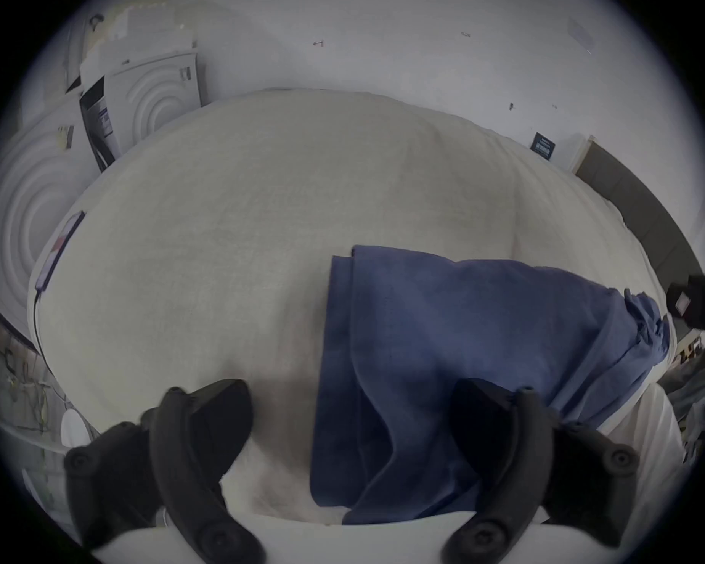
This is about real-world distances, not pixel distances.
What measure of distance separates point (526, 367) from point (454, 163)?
282 millimetres

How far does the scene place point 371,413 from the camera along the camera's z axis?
3.35 inches

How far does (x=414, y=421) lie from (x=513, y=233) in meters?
0.209

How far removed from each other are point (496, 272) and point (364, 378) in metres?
0.121

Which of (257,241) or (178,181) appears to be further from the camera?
(178,181)

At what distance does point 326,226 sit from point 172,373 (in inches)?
5.61

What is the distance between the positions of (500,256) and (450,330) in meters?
0.103

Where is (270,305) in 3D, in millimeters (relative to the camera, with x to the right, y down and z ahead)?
(-47, 13, 118)

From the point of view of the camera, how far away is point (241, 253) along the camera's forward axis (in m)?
0.137

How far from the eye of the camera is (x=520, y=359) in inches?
4.06

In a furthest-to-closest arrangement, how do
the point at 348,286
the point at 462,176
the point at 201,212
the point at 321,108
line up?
the point at 321,108 → the point at 462,176 → the point at 201,212 → the point at 348,286

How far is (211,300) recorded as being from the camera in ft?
0.378

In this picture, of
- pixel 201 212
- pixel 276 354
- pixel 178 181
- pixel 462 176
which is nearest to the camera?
pixel 276 354

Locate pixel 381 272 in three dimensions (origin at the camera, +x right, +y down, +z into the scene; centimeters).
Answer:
(1.7, -0.6, 12.8)

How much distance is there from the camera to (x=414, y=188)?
0.665 feet

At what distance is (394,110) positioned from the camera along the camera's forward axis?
1.538ft

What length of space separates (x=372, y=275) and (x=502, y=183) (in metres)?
0.292

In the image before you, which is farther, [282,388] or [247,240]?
[247,240]

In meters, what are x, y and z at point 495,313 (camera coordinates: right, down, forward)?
(0.092, 0.020, 0.119)

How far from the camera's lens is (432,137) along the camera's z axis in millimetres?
333

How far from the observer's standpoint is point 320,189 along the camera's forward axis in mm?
185

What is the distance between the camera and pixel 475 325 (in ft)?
0.373

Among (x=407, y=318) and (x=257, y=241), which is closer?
(x=407, y=318)
